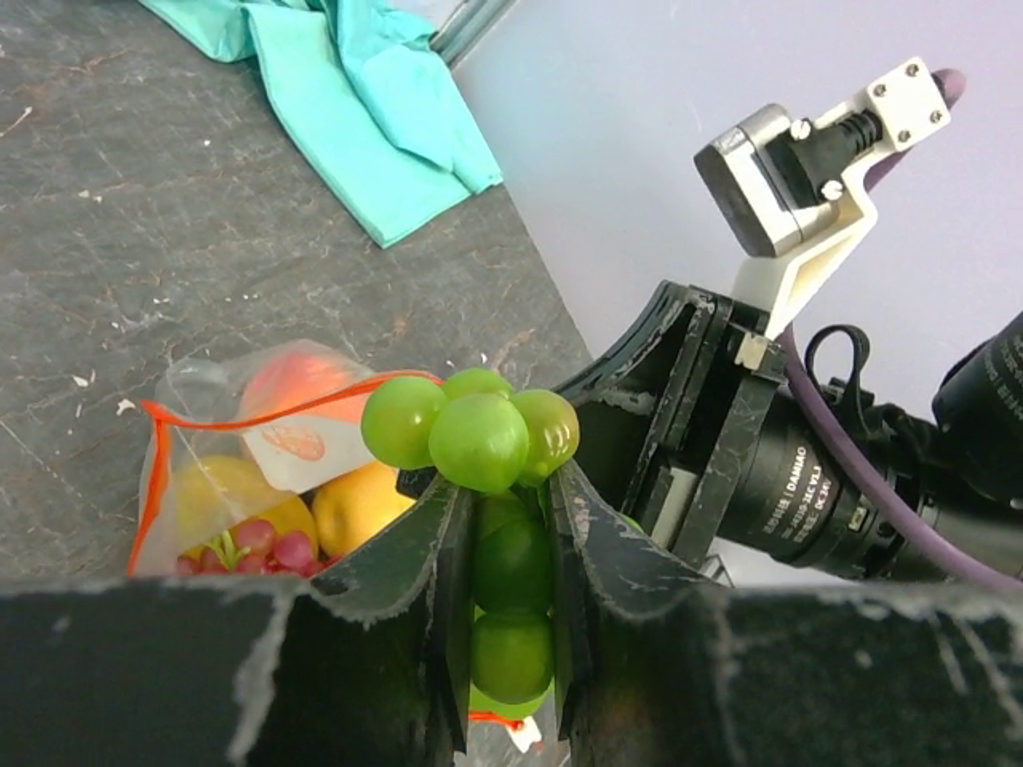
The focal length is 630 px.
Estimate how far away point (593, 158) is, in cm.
73.3
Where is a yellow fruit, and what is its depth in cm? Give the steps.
Pixel: (221, 491)
Endpoints: (176, 507), (300, 500)
Apparent size = √((300 - 176)² + (507 - 500)²) = 124 px
Real size ≈ 6.3 cm
Distance = focal length × real size / apparent size = 630 × 6.3 / 124 = 32.0 cm
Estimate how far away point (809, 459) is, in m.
0.190
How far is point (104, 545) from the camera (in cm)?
31.9
